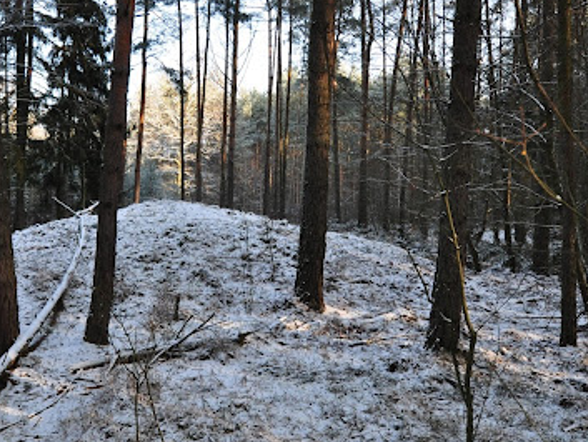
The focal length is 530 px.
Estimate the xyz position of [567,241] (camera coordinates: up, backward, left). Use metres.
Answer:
(-0.28, -7.91, -3.69)

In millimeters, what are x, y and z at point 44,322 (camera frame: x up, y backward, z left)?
(-1495, -7358, 3674)

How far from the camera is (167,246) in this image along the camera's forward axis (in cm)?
1147

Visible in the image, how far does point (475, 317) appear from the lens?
938 centimetres

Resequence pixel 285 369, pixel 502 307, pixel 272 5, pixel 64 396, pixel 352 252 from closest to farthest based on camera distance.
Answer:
1. pixel 64 396
2. pixel 285 369
3. pixel 502 307
4. pixel 352 252
5. pixel 272 5

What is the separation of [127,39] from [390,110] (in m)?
3.98

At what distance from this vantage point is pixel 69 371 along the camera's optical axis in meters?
5.91

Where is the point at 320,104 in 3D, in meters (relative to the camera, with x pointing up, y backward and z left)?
(1.79, -8.32, -0.37)

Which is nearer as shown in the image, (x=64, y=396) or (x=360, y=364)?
(x=64, y=396)

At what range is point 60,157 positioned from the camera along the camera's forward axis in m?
16.8

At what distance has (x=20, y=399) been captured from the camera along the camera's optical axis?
17.1ft

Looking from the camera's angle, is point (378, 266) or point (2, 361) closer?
point (2, 361)

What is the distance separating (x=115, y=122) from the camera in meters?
6.68

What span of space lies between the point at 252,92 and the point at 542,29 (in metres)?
46.1

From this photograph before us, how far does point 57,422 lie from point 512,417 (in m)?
4.42

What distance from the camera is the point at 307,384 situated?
239 inches

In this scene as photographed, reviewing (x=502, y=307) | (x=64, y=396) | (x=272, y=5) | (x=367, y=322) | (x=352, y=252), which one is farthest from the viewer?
(x=272, y=5)

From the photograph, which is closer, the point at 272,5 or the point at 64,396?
the point at 64,396

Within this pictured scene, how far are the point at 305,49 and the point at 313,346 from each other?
79.3 ft

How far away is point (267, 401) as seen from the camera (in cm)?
556

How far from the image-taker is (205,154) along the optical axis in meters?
45.4

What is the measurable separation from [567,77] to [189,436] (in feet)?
21.3

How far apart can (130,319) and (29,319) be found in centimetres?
155
